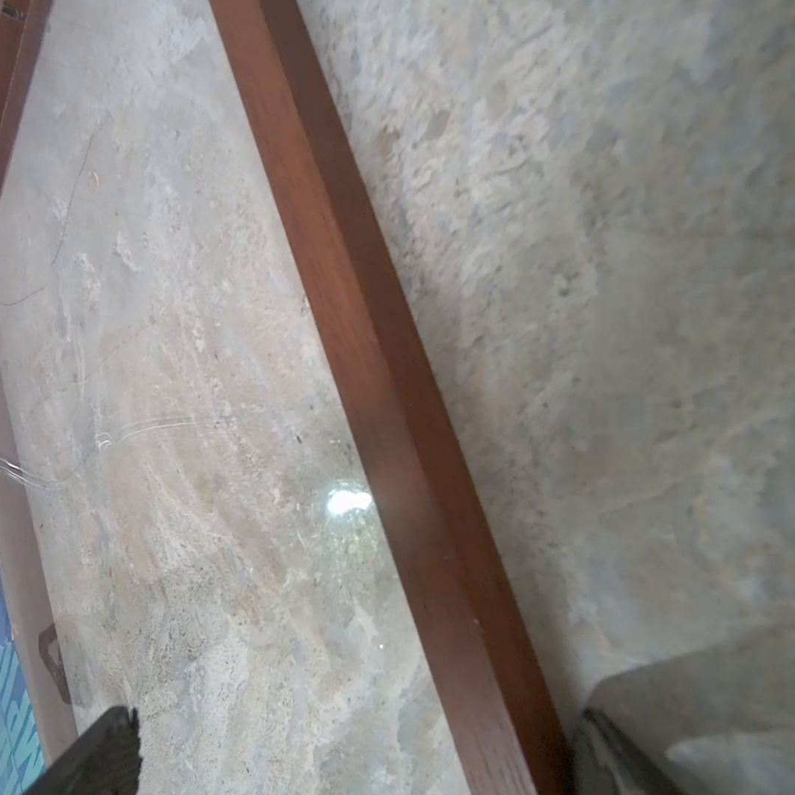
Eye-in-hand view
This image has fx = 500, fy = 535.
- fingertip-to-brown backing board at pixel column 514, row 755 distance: 1.2 inches
